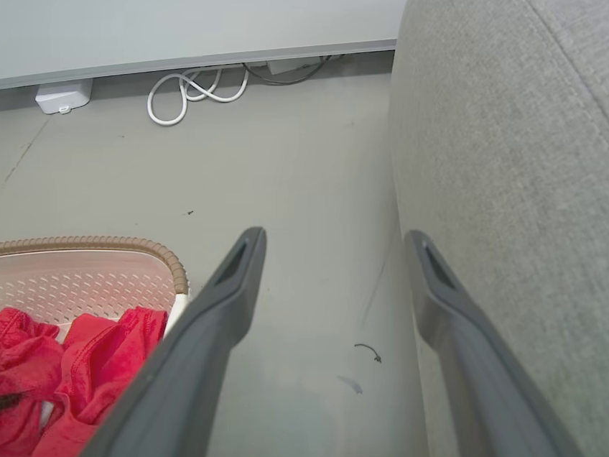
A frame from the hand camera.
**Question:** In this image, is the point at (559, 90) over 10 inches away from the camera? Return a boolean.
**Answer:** False

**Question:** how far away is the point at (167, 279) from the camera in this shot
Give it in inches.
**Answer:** 13.2 inches.

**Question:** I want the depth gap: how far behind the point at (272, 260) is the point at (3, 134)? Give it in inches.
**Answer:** 9.1 inches.

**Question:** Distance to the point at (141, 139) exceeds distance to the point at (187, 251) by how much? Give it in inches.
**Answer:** 5.9 inches.

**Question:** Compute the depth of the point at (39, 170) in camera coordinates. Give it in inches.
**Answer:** 25.0 inches.

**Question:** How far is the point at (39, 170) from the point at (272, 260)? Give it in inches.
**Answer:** 18.5 inches.

